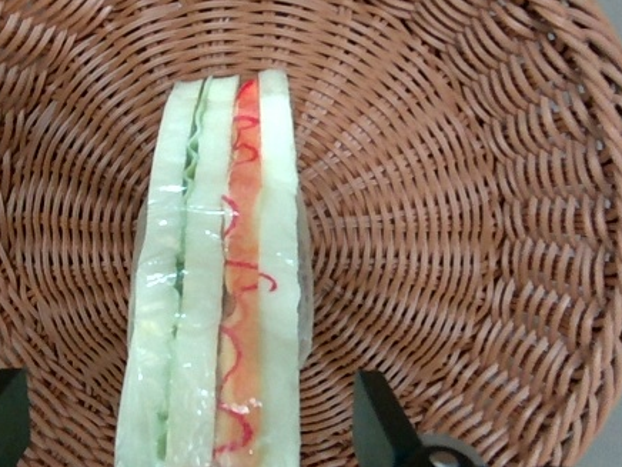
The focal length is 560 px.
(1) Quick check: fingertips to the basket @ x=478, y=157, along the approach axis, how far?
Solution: 0.081 m
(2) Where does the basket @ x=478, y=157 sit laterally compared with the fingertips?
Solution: 0.115 m to the right
